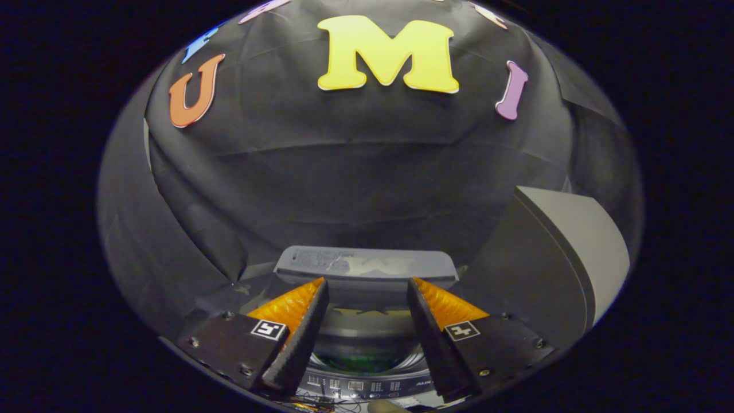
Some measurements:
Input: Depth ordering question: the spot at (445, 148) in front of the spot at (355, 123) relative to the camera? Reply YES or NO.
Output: NO
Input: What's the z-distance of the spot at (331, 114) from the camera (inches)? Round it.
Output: 15 inches
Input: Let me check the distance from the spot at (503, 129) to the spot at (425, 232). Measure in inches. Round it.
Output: 21 inches
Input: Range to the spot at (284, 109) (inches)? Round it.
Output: 14 inches
